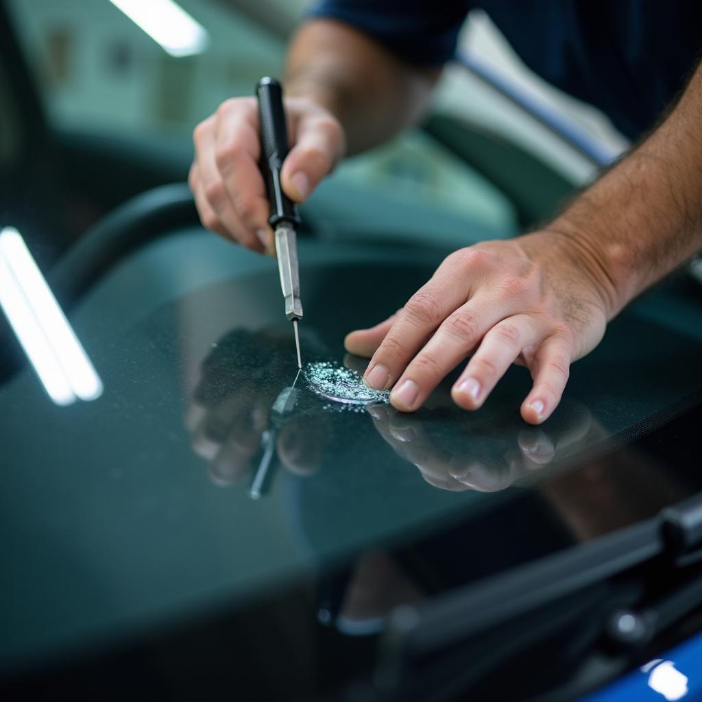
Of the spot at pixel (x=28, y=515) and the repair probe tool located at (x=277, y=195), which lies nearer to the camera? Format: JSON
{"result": "spot at pixel (x=28, y=515)"}
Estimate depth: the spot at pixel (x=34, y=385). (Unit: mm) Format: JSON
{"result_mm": 535}
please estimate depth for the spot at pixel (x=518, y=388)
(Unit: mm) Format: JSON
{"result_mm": 579}
